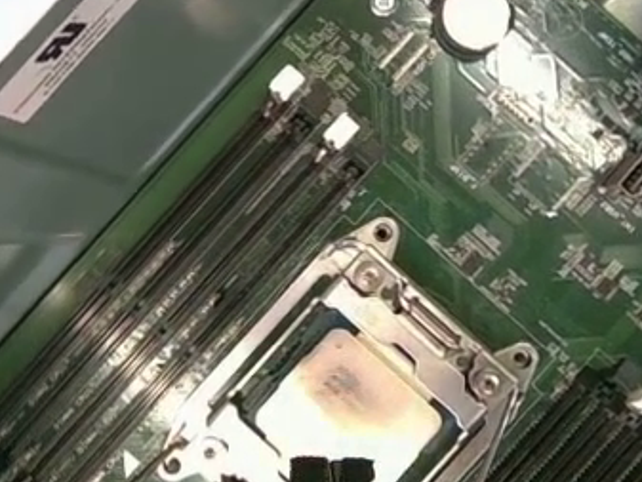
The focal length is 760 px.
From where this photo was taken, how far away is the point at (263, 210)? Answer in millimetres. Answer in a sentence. It's about 225 mm away.
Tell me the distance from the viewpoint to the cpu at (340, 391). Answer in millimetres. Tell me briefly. 221 mm.
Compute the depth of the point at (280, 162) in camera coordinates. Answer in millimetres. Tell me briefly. Depth: 224 mm.
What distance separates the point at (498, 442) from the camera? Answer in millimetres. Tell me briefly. Looks like 229 mm.
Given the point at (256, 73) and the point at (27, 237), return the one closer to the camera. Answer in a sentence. The point at (27, 237) is nearer.
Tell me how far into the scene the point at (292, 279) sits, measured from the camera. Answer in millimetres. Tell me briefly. 226 mm or so.
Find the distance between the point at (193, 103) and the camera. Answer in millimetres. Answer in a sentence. That's 212 mm.
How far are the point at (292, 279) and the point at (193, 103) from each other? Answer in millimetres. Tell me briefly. Roughly 59 mm.
